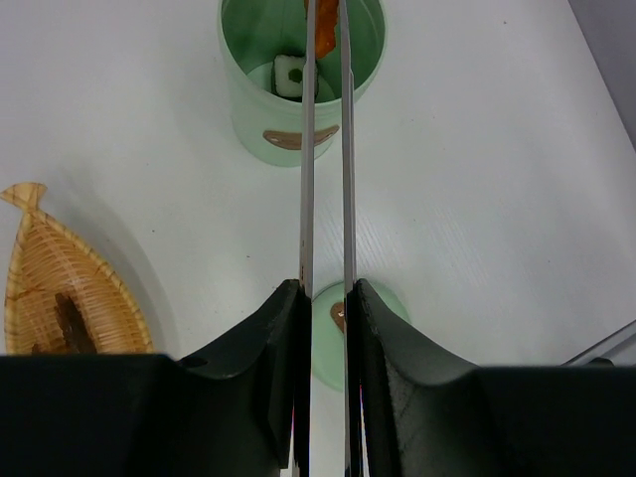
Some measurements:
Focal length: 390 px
Range to the food at (288, 67)? [inches] Roughly is fine. 13
What's the forward offset of the orange leaf-shaped tray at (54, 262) from the fingertips along the tool axis? [inches] Roughly is fine. 4
What left-right shift would put the TCP in line with the orange leaf-shaped tray? [inches] Roughly is fine. Count right as positive. -9
Can you confirm the jaws are lined up with the food at (288, 67) to within 1 inch? no
